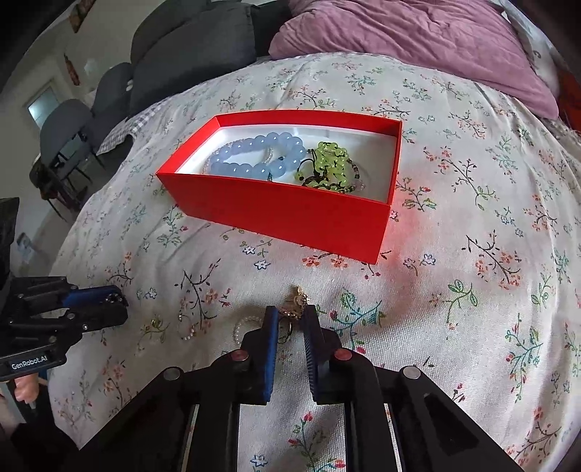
> what depth is the red box near (287, 214) at
0.131 m.
> Please give distance of the spot at pixel (342, 369) from the bedspread near (472, 291).
0.099 m.
> What's the depth to the bedspread near (472, 291)?
0.103 m.
> distance camera the spot at pixel (209, 337)
0.130 m.
> How far away does the spot at pixel (332, 65) sit from the point where this was shot?
0.271 m.
